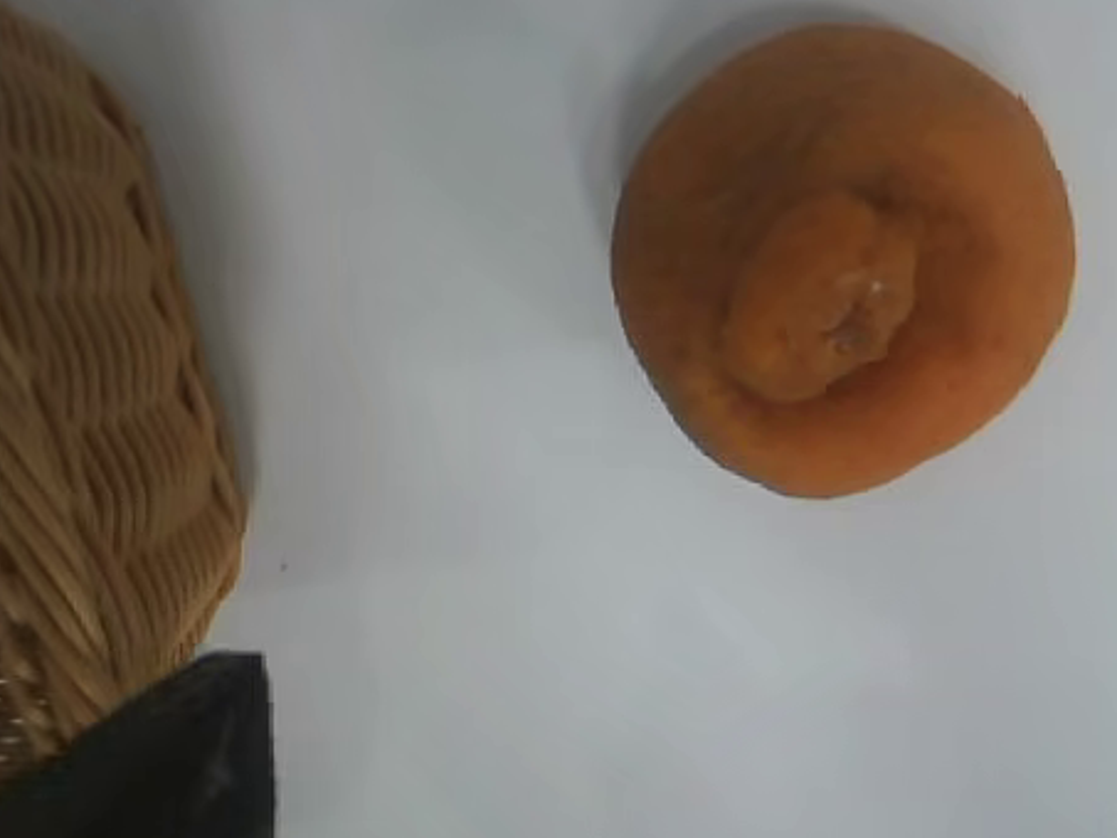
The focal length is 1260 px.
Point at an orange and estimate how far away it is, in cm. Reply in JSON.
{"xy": [844, 257], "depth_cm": 19.3}
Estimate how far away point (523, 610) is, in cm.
28.5
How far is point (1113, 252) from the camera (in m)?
0.24
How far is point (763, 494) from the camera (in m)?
0.27
